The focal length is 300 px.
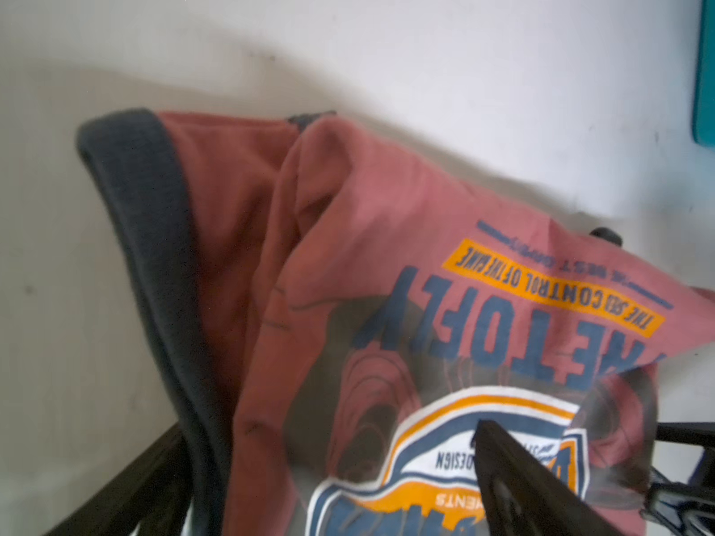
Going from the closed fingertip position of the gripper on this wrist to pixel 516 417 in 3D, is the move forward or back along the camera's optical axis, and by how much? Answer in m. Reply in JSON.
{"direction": "forward", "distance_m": 0.034}

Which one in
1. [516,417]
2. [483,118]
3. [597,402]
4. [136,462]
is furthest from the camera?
[597,402]

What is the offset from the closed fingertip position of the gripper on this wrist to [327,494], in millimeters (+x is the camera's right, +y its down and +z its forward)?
(-2, 12, -5)

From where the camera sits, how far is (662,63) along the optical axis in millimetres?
246

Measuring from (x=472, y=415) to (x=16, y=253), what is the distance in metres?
0.151

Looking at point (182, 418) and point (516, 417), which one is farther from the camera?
point (516, 417)

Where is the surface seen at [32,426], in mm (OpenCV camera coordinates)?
(-92, 42, 78)

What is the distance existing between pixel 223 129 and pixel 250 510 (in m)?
0.101

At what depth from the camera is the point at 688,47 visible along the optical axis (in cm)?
27.0

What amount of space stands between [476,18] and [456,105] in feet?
0.138

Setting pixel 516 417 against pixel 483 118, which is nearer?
pixel 516 417

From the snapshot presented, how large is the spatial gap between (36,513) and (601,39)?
1.116 ft

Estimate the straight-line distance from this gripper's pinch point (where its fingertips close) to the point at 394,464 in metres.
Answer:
0.023

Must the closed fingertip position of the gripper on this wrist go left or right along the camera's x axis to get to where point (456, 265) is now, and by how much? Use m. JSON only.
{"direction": "right", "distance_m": 0.042}

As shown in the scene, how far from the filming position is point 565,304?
5.53 inches

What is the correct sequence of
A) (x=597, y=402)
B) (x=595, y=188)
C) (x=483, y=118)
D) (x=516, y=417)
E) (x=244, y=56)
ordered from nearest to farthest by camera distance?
(x=244, y=56) → (x=516, y=417) → (x=483, y=118) → (x=597, y=402) → (x=595, y=188)

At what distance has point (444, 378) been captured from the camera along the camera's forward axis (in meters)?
0.110

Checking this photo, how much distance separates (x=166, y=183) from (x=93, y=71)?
3.6 cm

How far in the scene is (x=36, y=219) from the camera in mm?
75

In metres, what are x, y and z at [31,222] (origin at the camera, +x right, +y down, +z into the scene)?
(-0.088, -0.012, 0.075)

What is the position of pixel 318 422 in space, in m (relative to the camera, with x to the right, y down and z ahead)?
(-0.012, 0.042, 0.087)

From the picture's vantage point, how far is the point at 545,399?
13.6 centimetres

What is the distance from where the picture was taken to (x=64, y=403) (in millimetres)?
81

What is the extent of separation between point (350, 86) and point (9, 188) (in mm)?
108

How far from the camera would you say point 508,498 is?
3.22 inches

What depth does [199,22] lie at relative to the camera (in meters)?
0.089

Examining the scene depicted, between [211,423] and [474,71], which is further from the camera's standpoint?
[474,71]
